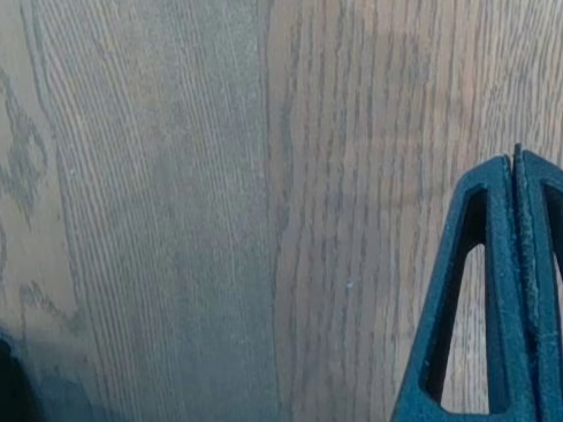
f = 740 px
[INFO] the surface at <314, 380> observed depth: 492 millimetres
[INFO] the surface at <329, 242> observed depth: 454 millimetres
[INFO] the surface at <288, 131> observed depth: 436 millimetres
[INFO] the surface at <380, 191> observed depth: 433 millimetres
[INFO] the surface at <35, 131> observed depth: 480 millimetres
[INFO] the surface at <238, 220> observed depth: 465 millimetres
